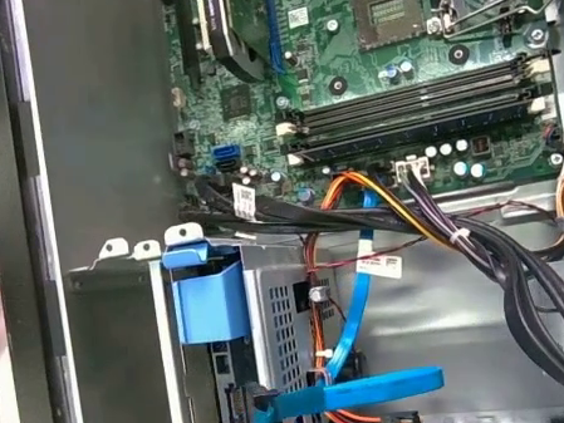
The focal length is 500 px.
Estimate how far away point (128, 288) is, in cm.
28.1
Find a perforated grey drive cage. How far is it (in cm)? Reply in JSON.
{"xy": [274, 271], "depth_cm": 23.0}
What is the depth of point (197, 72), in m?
0.349
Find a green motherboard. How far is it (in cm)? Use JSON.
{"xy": [361, 77], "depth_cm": 31.7}
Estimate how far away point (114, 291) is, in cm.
26.3
